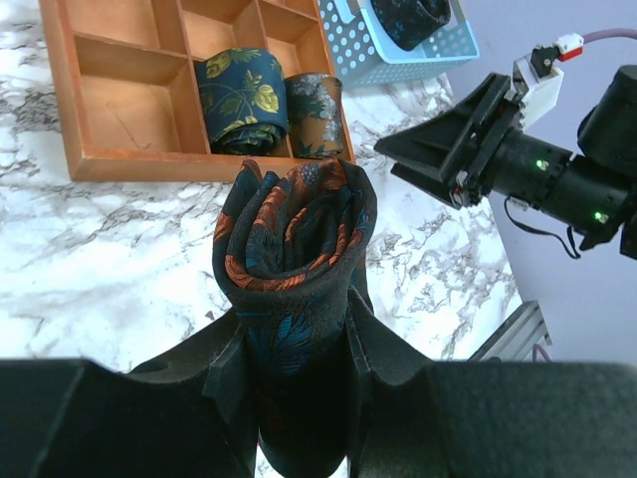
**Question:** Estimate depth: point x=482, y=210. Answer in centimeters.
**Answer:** Close to 70.6 cm.

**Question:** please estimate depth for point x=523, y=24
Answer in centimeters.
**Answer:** Somewhere near 64.1 cm.

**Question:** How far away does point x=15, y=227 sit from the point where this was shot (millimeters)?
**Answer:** That's 255 mm.

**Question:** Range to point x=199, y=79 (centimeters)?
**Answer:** Around 31.2 cm.

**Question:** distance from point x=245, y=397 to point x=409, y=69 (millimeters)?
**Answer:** Around 515 mm, point to point.

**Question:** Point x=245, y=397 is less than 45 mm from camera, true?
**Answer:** No.

